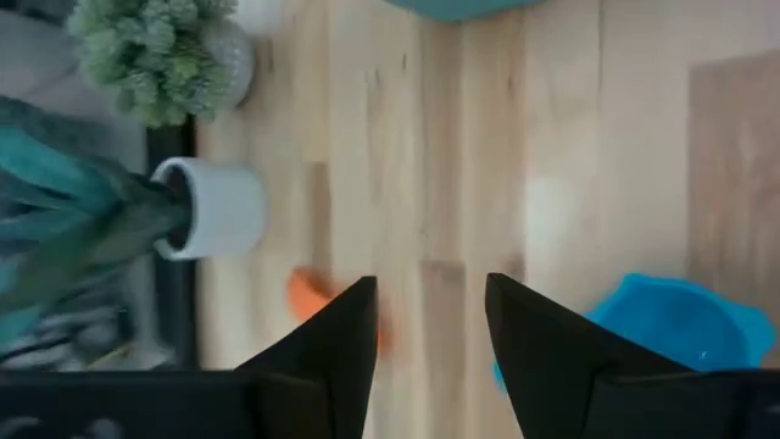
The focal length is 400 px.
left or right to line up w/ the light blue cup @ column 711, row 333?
right
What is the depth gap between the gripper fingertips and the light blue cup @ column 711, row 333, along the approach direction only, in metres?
0.067 m
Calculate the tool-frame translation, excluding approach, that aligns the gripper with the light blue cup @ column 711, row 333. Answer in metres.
right 0.147 m, down 0.062 m
